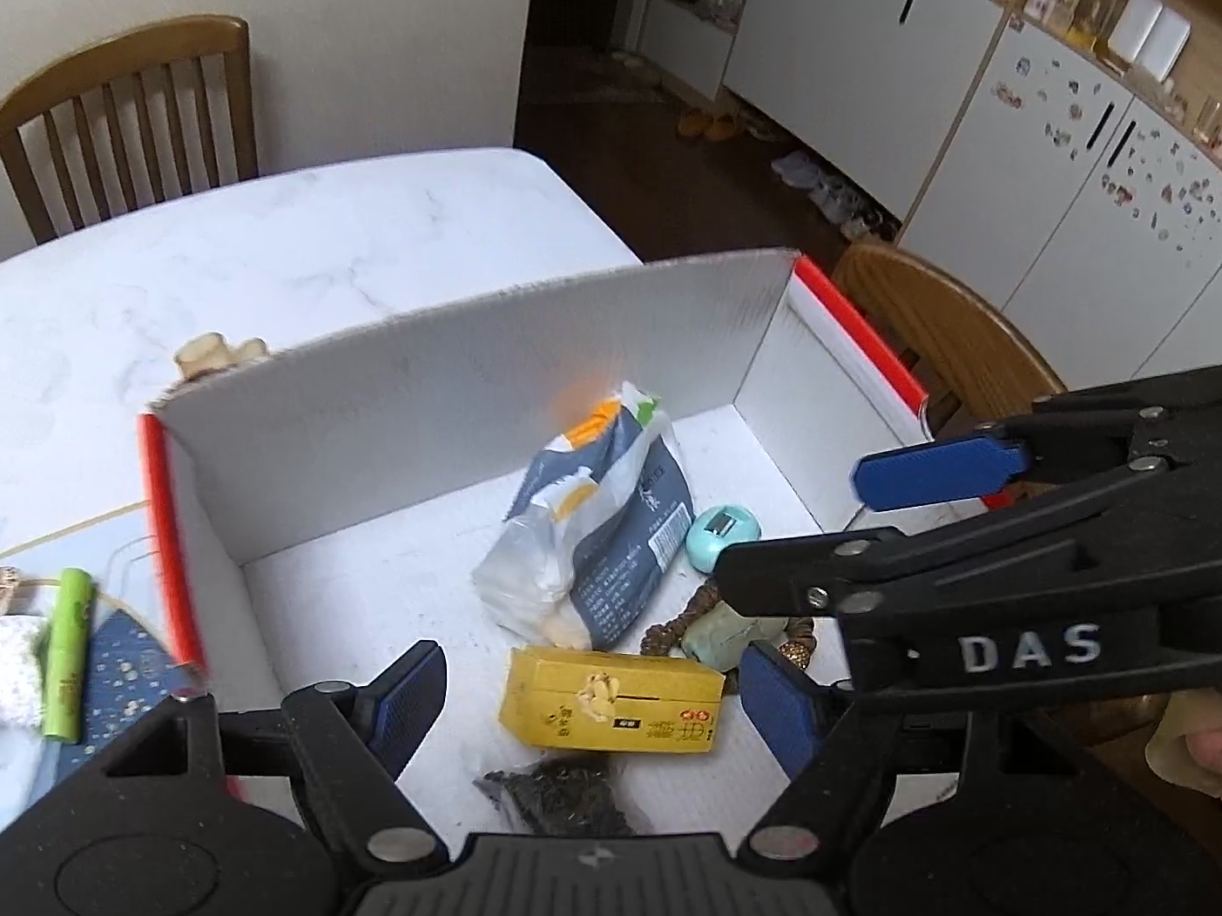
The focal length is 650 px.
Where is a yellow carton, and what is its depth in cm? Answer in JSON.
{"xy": [615, 701], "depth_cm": 21.7}
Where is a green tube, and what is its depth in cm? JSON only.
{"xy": [68, 657], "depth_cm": 20.5}
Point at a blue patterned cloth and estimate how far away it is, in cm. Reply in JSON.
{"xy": [123, 675], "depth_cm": 22.0}
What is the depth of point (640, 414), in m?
0.275
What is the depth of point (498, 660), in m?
0.258
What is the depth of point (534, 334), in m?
0.249
